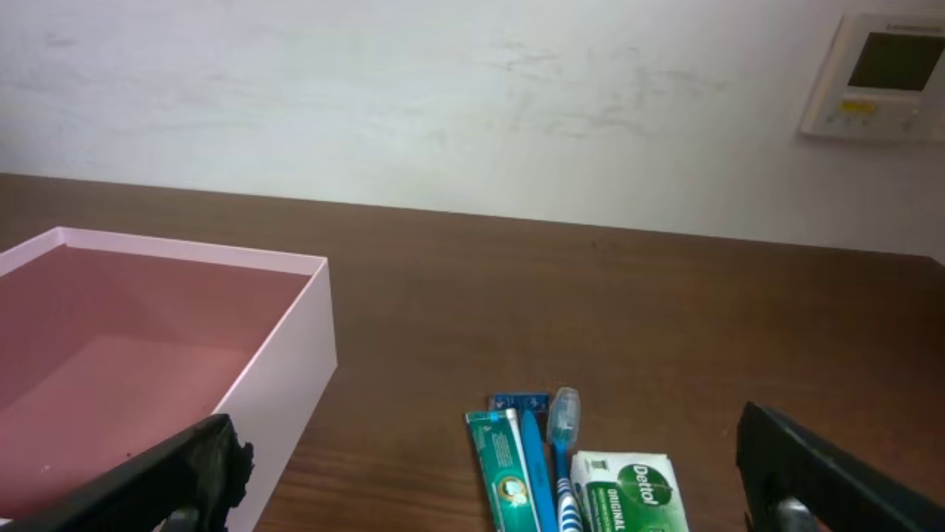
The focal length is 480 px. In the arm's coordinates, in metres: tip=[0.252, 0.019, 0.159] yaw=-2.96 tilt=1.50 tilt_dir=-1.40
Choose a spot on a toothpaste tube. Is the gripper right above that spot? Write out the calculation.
Toothpaste tube: at (493, 426)
Going straight down, the gripper lands: below the image
Offset right in the image ≈ 0.027 m
Offset up in the image ≈ 0.152 m
Image right, in the arm's axes = (cos(yaw), sin(yaw)) = (cos(-2.96), sin(-2.96)) = (-0.984, -0.181)
Image up, in the arm's axes = (-sin(yaw), cos(yaw)) = (0.181, -0.984)
Move = offset right × image right + offset up × image up = 0.027 × (-0.984, -0.181) + 0.152 × (0.181, -0.984) = (0.001, -0.154) m
Target = tip + move = (0.252, 0.019) + (0.001, -0.154) = (0.253, -0.135) m
Length of the move = √(0.001² + (-0.154)²) = 0.154 m
Lined up (within 0.02 m)? 0.154 ≥ 0.02, so no
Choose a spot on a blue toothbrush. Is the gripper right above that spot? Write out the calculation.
Blue toothbrush: at (566, 407)
Going straight down, the gripper lands: below the image
Offset right in the image ≈ 0.072 m
Offset up in the image ≈ 0.159 m
Image right, in the arm's axes = (cos(yaw), sin(yaw)) = (cos(-2.96), sin(-2.96)) = (-0.984, -0.181)
Image up, in the arm's axes = (-sin(yaw), cos(yaw)) = (0.181, -0.984)
Move = offset right × image right + offset up × image up = 0.072 × (-0.984, -0.181) + 0.159 × (0.181, -0.984) = (-0.042, -0.169) m
Target = tip + move = (0.252, 0.019) + (-0.042, -0.169) = (0.210, -0.150) m
Length of the move = √((-0.042)² + (-0.169)²) = 0.174 m
Lined up (within 0.02 m)? 0.174 ≥ 0.02, so no
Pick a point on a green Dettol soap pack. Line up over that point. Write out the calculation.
Green Dettol soap pack: at (625, 481)
Going straight down, the gripper lands: below the image
Offset right in the image ≈ 0.092 m
Offset up in the image ≈ 0.099 m
Image right, in the arm's axes = (cos(yaw), sin(yaw)) = (cos(-2.96), sin(-2.96)) = (-0.984, -0.181)
Image up, in the arm's axes = (-sin(yaw), cos(yaw)) = (0.181, -0.984)
Move = offset right × image right + offset up × image up = 0.092 × (-0.984, -0.181) + 0.099 × (0.181, -0.984) = (-0.073, -0.114) m
Target = tip + move = (0.252, 0.019) + (-0.073, -0.114) = (0.179, -0.095) m
Length of the move = √((-0.073)² + (-0.114)²) = 0.135 m
Lined up to begin with (within 0.02 m)? 0.135 ≥ 0.02, so no
